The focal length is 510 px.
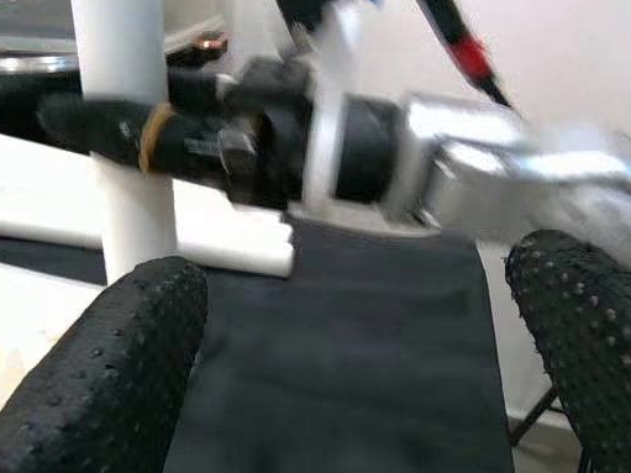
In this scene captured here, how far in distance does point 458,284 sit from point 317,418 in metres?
0.201

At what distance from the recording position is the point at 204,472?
0.266m

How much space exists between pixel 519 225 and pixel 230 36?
0.762 meters

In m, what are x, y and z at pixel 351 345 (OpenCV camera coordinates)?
(0.024, 0.077, 0.363)

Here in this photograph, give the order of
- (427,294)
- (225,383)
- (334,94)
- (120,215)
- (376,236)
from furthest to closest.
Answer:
(376,236) > (427,294) > (225,383) > (120,215) > (334,94)

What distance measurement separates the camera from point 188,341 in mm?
87

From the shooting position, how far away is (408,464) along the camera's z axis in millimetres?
282

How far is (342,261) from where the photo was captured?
45.7 cm

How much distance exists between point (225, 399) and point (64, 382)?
261mm

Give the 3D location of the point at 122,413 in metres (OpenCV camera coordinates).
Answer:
(-0.025, 0.022, 0.065)

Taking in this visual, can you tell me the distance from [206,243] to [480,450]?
0.252 metres

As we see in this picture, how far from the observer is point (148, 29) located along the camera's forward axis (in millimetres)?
208

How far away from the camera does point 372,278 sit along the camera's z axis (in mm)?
439

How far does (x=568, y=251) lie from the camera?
0.089 m

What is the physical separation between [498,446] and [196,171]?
0.239 m

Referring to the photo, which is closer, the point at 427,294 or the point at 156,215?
the point at 156,215

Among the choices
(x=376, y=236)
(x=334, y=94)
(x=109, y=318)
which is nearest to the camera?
(x=109, y=318)

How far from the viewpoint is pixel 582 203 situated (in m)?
0.193

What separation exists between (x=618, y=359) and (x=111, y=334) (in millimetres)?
71

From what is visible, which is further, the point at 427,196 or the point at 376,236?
the point at 376,236

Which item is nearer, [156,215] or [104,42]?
[104,42]

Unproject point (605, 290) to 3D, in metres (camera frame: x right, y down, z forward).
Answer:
(0.044, 0.008, 0.076)

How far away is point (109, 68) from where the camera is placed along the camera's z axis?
20.9cm
